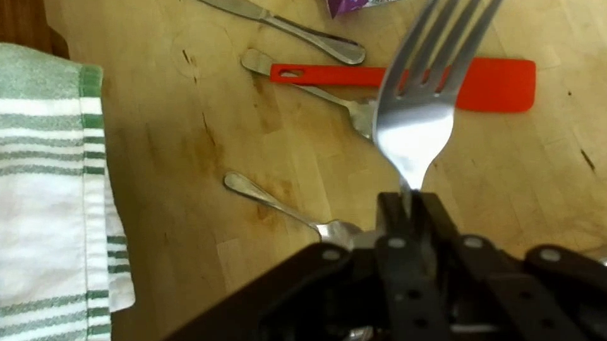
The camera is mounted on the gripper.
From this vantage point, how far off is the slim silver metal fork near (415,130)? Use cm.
15.6 cm
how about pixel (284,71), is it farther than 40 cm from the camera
yep
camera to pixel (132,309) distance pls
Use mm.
453 mm
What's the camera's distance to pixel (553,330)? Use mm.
84 mm
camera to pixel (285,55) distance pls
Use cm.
49.0 cm
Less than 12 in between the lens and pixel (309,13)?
nope
